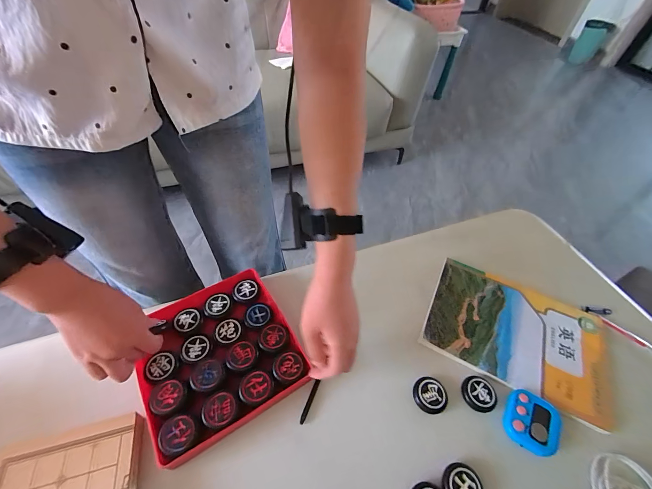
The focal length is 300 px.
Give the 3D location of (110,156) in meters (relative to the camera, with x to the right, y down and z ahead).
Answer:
(-0.258, -0.105, 0.358)

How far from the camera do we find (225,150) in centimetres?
40.5

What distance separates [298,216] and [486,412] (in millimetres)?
356

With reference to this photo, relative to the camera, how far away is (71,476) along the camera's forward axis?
31.4cm

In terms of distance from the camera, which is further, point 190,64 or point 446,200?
point 446,200

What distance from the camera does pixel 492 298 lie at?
504mm

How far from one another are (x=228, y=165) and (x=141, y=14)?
0.181 meters

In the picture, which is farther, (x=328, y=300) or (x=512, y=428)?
(x=512, y=428)

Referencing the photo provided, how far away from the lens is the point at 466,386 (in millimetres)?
408

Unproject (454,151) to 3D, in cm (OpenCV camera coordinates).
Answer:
(71.8, -52.0, 167.2)

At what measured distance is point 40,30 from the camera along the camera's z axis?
0.236 metres

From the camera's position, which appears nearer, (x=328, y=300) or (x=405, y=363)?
(x=328, y=300)

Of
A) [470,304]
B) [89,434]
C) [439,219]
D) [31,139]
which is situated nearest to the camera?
[31,139]

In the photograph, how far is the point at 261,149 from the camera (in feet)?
1.474

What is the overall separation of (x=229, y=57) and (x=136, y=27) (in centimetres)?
10.5

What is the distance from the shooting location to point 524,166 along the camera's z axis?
1554 mm

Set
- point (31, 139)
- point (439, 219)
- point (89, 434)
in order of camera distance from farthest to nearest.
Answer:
point (439, 219), point (89, 434), point (31, 139)

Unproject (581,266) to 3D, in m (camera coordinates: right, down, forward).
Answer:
(0.502, 0.042, 0.588)

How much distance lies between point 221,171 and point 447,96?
7.561 feet

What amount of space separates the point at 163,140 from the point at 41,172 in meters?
0.134

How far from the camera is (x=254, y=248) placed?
0.521m

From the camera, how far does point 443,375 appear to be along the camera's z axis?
1.363ft

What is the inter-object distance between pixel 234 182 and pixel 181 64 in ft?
0.519
